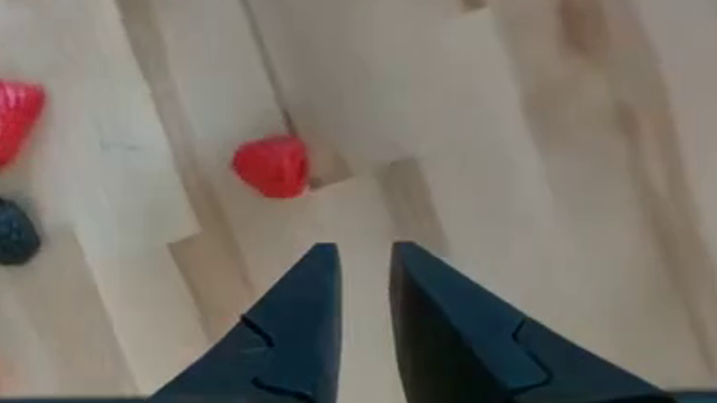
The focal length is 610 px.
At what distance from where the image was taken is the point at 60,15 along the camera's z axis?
21.0 centimetres

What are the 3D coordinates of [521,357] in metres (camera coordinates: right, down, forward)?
(0.018, 0.017, 0.069)

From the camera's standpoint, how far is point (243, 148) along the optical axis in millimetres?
214

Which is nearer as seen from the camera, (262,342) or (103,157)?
(262,342)

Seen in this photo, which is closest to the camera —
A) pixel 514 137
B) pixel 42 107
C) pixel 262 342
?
pixel 262 342

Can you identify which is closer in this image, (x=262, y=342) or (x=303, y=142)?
(x=262, y=342)

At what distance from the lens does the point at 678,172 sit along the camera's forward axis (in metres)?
0.248

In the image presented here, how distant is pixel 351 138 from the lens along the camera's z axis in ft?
0.753

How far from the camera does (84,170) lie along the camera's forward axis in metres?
0.217

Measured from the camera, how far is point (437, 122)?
23.3cm

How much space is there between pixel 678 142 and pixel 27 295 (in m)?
0.257

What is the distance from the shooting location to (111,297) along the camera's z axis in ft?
0.731

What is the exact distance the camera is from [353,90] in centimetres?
22.8

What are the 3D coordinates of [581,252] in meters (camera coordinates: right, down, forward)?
(0.087, 0.020, 0.246)

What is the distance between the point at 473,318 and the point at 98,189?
17.9 cm

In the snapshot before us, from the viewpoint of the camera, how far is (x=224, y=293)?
0.750 feet

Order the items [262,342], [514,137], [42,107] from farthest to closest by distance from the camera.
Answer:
[514,137], [42,107], [262,342]

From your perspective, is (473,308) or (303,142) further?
(303,142)

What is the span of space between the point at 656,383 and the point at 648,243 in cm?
5.7

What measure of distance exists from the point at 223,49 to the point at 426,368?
0.535ft

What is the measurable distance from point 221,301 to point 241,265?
15 millimetres

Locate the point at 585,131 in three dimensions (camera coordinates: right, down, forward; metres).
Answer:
(0.088, -0.027, 0.242)

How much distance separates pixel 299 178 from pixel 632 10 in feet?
0.475
